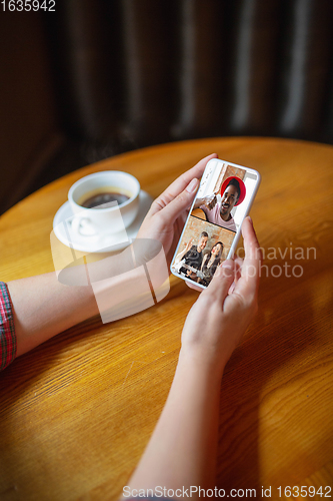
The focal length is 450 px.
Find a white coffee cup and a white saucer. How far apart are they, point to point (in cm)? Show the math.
White coffee cup: at (106, 210), depth ≈ 60.4 cm
White saucer: at (105, 237), depth ≈ 64.2 cm
Gap in the image plane ≈ 3.6 cm
Depth gap = 64.2 - 60.4 = 3.8 cm
Distance = √(gap in the image plane² + depth gap²) = √(3.6² + 3.8²) = 5.2 cm
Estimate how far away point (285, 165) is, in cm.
79.6
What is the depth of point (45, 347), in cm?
56.1
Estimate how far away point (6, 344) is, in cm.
53.0
